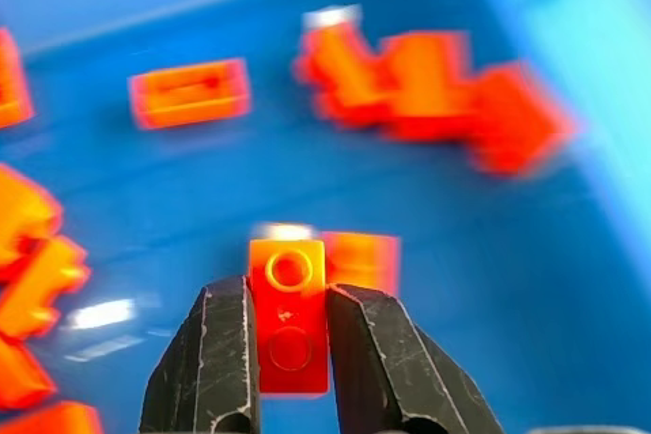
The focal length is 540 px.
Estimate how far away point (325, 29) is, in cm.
18.1
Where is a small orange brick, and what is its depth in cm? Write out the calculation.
Pixel: (287, 316)
Edges: (285, 240), (291, 395)
Apparent span = √((291 − 285)² + (395 − 240)²) = 155 px
Actual span ≈ 3.3 cm
Depth = focal length × actual span / apparent span = 540 × 3.3 / 155 = 11.5 cm
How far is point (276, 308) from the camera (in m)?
0.114
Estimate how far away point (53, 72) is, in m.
0.197
